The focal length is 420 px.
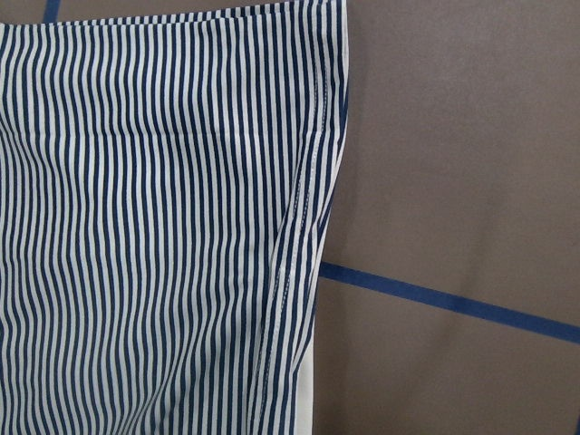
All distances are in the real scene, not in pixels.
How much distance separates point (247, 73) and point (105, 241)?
0.142 meters

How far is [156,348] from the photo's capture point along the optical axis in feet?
0.881

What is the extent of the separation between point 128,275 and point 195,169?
82 mm

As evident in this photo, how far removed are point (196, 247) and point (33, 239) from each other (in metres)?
0.112

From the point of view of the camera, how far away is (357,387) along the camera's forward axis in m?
0.261

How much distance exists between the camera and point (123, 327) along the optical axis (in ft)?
0.886

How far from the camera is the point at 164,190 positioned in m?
0.271

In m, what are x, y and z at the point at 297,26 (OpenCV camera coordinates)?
(0.004, -0.118, 0.261)

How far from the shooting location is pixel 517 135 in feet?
0.830

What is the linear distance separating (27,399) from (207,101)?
0.764 feet

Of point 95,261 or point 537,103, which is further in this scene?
point 95,261

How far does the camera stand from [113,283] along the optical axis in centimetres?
27.5

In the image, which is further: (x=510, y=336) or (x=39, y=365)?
(x=39, y=365)

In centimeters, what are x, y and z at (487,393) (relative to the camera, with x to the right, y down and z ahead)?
(11.9, 10.8, 25.4)

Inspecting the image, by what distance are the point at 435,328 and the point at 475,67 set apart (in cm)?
16.2

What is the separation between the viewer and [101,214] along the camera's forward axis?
0.890ft

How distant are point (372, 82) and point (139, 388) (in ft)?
0.804

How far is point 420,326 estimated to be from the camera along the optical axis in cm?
25.8

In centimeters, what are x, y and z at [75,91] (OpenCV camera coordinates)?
(-14.2, -8.2, 27.5)

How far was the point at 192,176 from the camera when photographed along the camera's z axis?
27.1 centimetres
